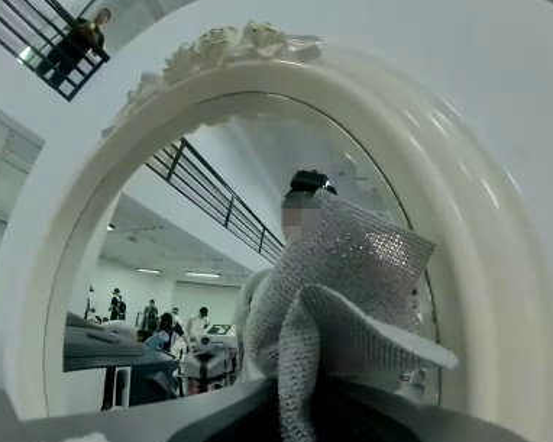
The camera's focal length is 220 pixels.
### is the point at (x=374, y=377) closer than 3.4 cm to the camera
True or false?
False.

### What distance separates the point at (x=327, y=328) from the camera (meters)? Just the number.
0.082

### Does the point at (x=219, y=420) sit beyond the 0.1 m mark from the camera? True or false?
False.

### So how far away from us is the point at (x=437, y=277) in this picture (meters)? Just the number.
0.081

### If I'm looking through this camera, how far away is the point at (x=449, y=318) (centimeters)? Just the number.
6.2

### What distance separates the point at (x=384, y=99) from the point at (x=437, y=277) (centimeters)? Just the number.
10.0

